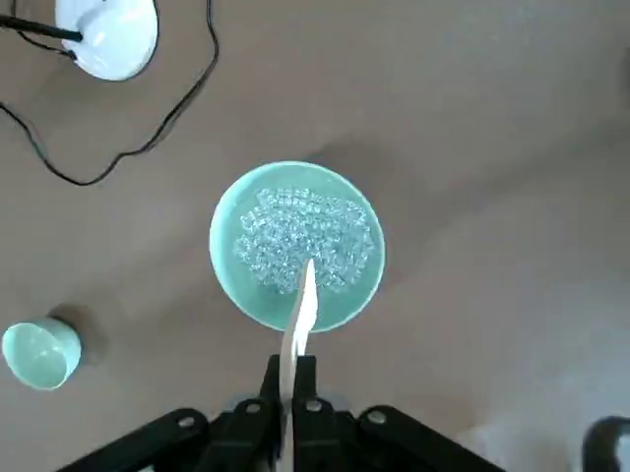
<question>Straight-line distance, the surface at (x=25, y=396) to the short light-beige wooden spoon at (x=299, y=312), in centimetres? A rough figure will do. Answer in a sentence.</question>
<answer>The distance from the surface at (x=25, y=396) to the short light-beige wooden spoon at (x=299, y=312) is 80 centimetres.</answer>
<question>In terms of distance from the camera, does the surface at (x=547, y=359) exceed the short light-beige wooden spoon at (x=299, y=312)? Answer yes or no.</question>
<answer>Yes</answer>
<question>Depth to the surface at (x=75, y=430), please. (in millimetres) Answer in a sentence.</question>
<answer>The camera is separated from the surface at (x=75, y=430) by 705 millimetres.</answer>
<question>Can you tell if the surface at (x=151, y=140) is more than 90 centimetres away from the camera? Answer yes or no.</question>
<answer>No</answer>
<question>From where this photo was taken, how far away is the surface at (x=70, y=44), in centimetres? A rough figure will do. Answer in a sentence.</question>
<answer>The camera is separated from the surface at (x=70, y=44) by 48 centimetres.</answer>
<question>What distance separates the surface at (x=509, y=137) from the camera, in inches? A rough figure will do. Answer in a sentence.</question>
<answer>In camera coordinates, the surface at (x=509, y=137) has a depth of 17 inches.</answer>
